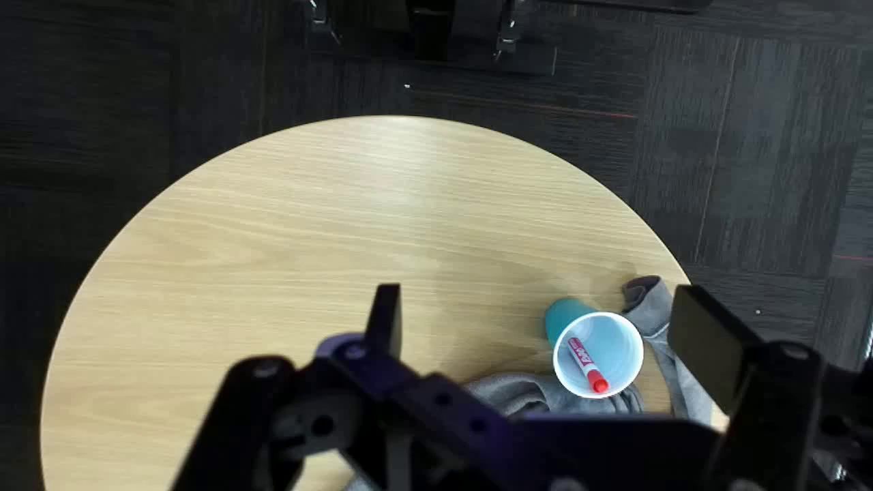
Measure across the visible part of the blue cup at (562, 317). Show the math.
Physical size ≈ 5.8 cm
Endpoints: (545, 332), (580, 302)
Apparent size = √((580 − 545)² + (332 − 302)²) = 46 px
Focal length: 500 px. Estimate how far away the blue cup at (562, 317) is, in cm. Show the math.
Depth = focal length × physical size / apparent size = 500 × 5.8 / 46 = 63.0 cm
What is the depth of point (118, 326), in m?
0.625
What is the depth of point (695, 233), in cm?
144.8
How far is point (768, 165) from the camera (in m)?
1.425
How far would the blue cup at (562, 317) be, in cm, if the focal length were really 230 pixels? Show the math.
Depth = focal length × physical size / apparent size = 230 × 5.8 / 46 = 29.0 cm
